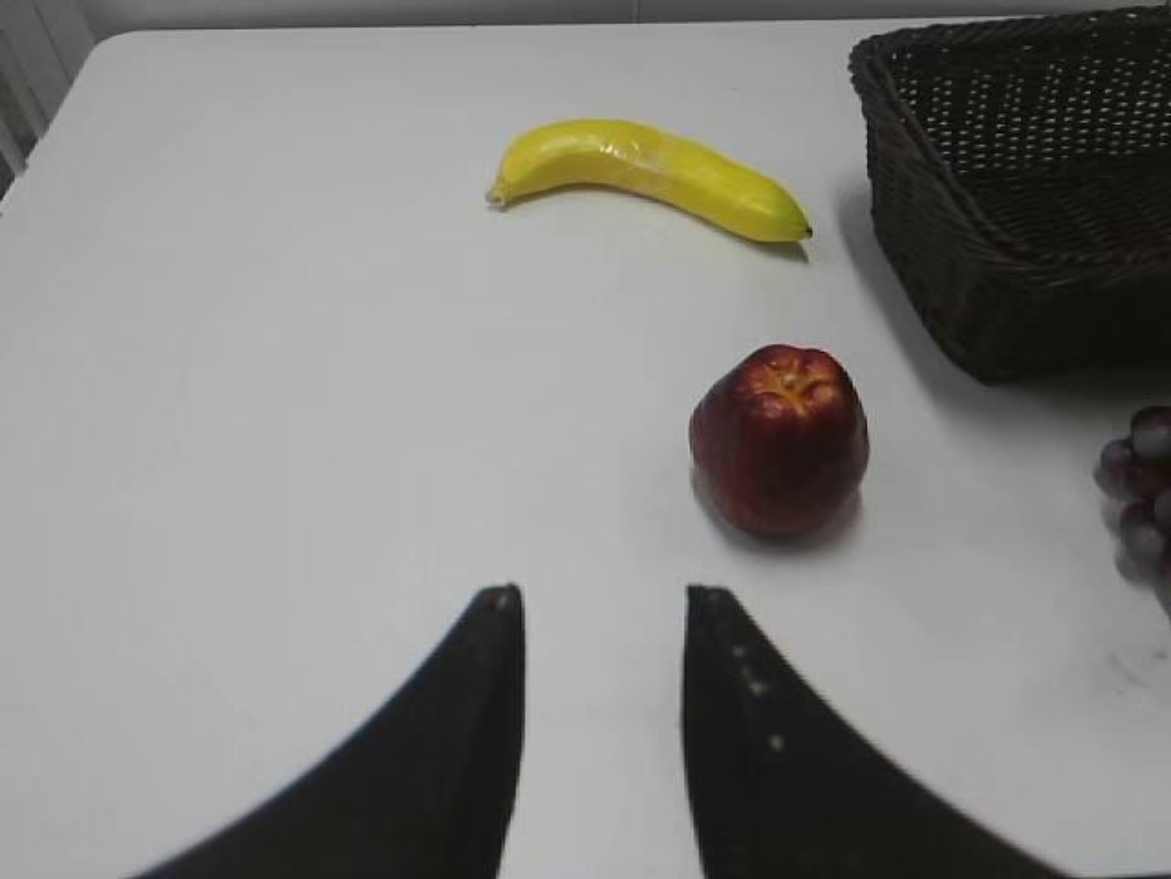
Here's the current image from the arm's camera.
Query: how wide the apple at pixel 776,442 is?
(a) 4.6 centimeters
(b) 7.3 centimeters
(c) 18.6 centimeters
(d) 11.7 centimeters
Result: (b)
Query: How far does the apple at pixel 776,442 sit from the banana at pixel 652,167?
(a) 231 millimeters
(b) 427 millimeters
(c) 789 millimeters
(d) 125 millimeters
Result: (a)
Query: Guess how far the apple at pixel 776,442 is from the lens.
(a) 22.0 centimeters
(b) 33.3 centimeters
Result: (b)
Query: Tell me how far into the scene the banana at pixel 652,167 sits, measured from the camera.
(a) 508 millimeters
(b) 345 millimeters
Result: (a)
